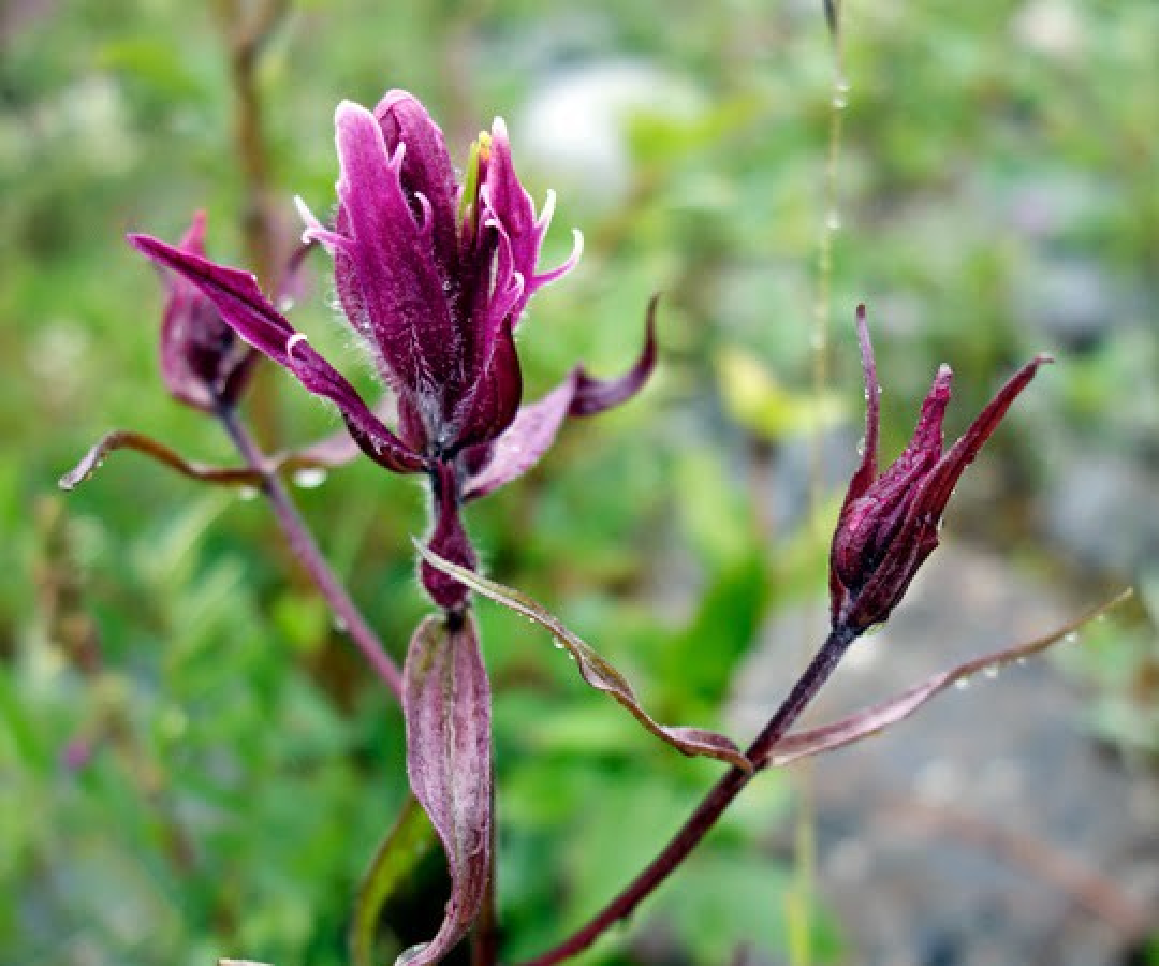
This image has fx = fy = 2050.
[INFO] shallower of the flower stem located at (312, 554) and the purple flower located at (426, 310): The purple flower.
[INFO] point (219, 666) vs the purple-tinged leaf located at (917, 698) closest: The purple-tinged leaf located at (917, 698).
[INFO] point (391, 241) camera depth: 15.6 cm.
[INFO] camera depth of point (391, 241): 15.6 cm.
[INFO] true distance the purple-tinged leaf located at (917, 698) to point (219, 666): 13.5 cm.
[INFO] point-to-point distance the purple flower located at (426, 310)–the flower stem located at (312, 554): 3.9 cm.
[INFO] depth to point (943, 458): 15.8 cm.
